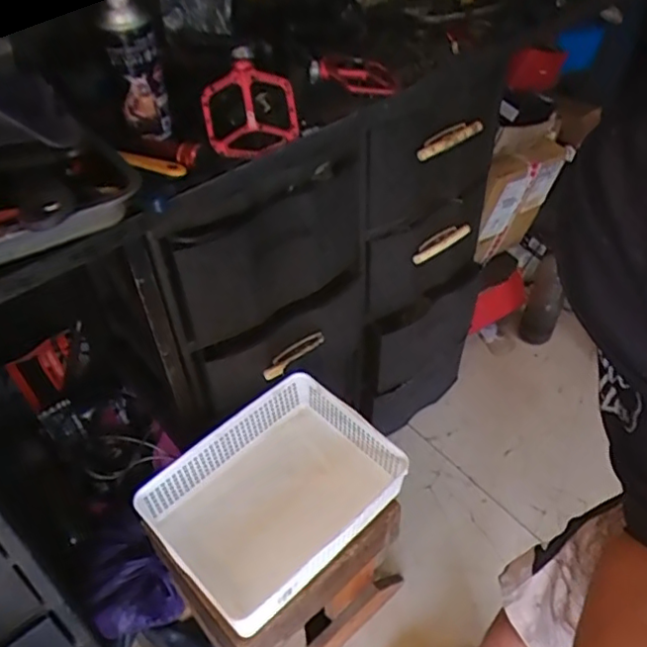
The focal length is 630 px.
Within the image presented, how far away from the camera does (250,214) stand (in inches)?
31.51

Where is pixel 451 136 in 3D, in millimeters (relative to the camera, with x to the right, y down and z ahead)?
(204, -299, 998)

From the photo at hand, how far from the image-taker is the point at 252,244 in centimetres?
80.7

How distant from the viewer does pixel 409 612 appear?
4.011ft

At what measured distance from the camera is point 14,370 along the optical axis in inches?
47.94

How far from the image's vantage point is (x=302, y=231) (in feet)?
2.768

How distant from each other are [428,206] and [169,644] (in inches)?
36.79

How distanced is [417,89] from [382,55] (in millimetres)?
70

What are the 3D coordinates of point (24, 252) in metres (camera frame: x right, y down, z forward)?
(-0.265, -0.063, 0.555)

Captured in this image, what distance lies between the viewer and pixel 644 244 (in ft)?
0.847

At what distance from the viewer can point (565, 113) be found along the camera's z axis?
1556 mm

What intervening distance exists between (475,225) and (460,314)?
21.5cm

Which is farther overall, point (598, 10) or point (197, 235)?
point (598, 10)

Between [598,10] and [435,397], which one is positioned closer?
[598,10]

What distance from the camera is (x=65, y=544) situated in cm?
117.2

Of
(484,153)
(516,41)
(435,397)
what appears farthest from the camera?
(435,397)

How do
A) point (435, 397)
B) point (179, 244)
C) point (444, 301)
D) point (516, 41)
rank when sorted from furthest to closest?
point (435, 397) > point (444, 301) > point (516, 41) > point (179, 244)

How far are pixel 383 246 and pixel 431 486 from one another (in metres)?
0.617

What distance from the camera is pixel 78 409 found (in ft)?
4.241

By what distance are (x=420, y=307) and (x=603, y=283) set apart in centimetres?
95.7

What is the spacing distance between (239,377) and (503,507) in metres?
0.730

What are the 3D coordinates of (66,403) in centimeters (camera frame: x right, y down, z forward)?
(-52.5, 16.3, 128.0)
